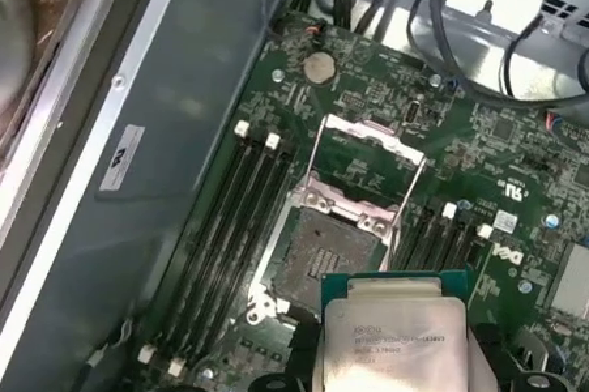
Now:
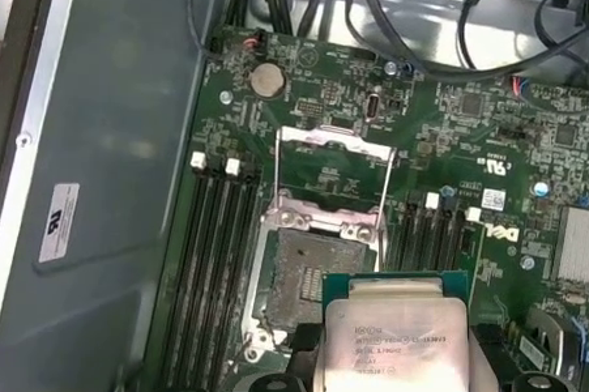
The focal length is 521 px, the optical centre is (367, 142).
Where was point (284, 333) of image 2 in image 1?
[287, 304]
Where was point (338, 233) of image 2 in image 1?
[356, 222]
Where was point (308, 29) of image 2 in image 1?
[365, 28]
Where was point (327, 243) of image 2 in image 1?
[343, 229]
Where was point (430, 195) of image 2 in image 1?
[448, 205]
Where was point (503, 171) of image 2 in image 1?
[519, 197]
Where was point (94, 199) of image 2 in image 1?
[152, 144]
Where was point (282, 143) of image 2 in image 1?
[325, 128]
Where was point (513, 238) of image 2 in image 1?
[516, 261]
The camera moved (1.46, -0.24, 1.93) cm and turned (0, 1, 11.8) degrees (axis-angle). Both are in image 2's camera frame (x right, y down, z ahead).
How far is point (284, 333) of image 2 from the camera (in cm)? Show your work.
Same point in image 1: (287, 304)
Lens distortion: small
Without the rotation = (287, 304) rotated by (0, -1, -11.8) degrees = (313, 318)
Shift in x = 313 − 284 = 29 px
Pixels from centre = 313 − 367 = -54 px
Depth = (focal length × move right − pixels from centre × move ahead) ÷ shift = (521 × 1.46 − (-54) × 1.93) ÷ 29 = (760.66 − (-104.22)) ÷ 29 = 864.88 ÷ 29 = 29.8 cm
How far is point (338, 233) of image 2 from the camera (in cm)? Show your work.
Same point in image 1: (356, 222)
Lens distortion: small
Without the rotation = (356, 222) rotated by (0, -1, -11.8) degrees = (364, 224)
Shift in x = 364 − 338 = 26 px
Pixels from centre = 364 − 367 = -3 px
Depth = (focal length × move right − pixels from centre × move ahead) ÷ shift = (521 × 1.46 − (-3) × 1.93) ÷ 26 = (760.66 − (-5.79)) ÷ 26 = 766.45 ÷ 26 = 29.5 cm
